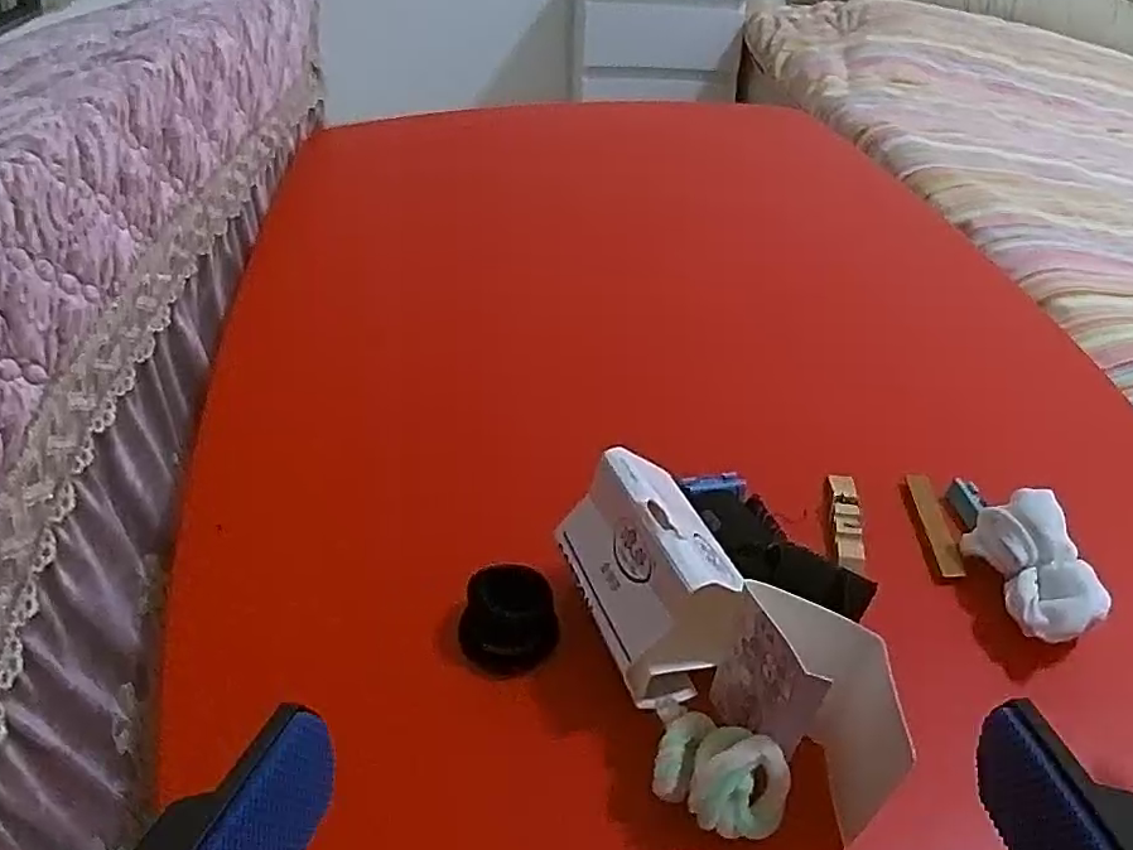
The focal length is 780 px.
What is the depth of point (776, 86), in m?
1.281
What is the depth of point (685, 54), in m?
1.475
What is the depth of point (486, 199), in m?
0.531
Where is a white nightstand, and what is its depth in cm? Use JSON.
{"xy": [652, 29], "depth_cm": 142.6}
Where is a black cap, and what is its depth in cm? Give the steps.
Pixel: (506, 622)
Opposite edges: (509, 565), (509, 674)
Apparent size = 674 − 565 = 109 px
Real size ≈ 4.0 cm
Distance from the camera = focal length × real size ÷ apparent size = 780 × 4.0 ÷ 109 = 28.6 cm
